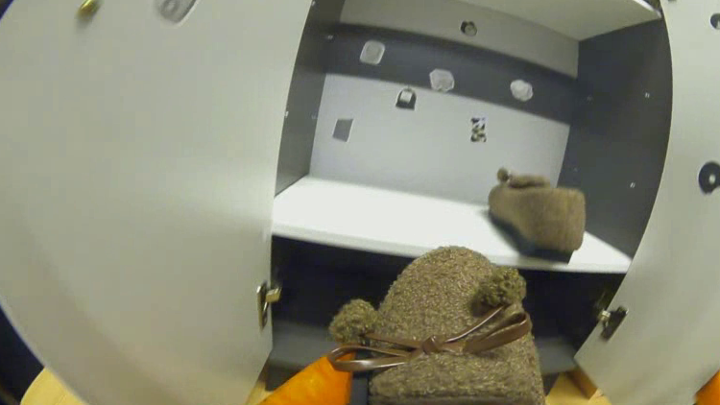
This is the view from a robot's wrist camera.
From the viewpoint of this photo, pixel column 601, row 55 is 0.399 metres away.
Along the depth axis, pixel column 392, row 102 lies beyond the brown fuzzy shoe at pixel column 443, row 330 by 0.447 metres.
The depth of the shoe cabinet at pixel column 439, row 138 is 0.568 metres.
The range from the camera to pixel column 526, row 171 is 0.577 metres.
